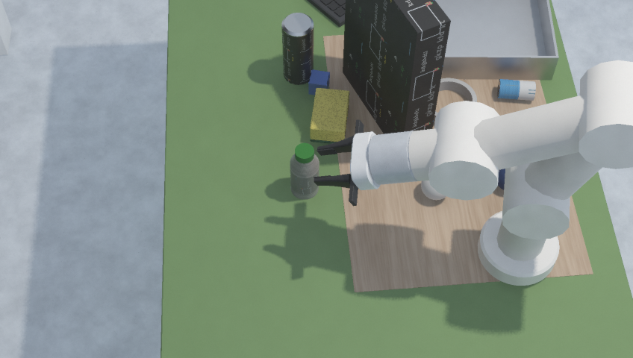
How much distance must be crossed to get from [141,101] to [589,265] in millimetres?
1479

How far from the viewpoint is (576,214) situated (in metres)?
1.589

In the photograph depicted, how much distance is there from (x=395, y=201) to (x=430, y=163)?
0.893 feet

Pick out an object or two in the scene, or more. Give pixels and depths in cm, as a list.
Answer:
- box (395, 60): 150.0 cm
- block (318, 80): 169.9 cm

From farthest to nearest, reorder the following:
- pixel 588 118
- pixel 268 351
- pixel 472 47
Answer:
pixel 472 47 → pixel 268 351 → pixel 588 118

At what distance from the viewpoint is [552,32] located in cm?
172.8

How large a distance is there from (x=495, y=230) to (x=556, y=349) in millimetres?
202

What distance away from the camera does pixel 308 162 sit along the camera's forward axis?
1.531m

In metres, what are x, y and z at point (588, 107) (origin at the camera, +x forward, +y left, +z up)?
(1.219, -0.335, 0.089)

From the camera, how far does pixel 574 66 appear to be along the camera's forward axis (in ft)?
8.997

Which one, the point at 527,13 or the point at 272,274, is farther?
the point at 527,13

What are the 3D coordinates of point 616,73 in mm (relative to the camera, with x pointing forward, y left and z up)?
(1220, -370, 130)

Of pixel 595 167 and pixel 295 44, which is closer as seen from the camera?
pixel 595 167

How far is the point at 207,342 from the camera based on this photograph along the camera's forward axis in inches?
57.57

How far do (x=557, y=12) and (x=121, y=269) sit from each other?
143.9 centimetres

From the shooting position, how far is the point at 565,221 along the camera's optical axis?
136.5 centimetres

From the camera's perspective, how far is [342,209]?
1592 mm

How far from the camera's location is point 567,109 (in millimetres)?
1244
